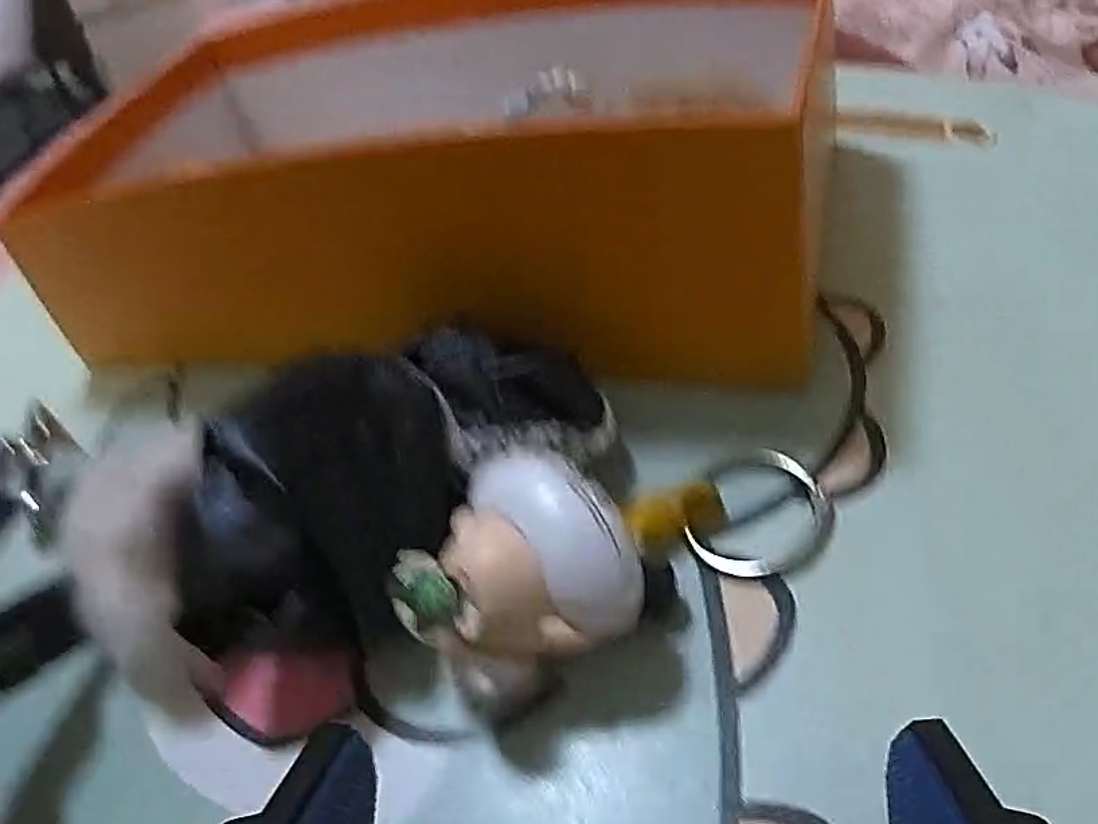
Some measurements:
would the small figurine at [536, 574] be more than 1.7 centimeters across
yes
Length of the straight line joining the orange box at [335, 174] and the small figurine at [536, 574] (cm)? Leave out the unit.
10.3
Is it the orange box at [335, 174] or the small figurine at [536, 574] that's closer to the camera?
small figurine
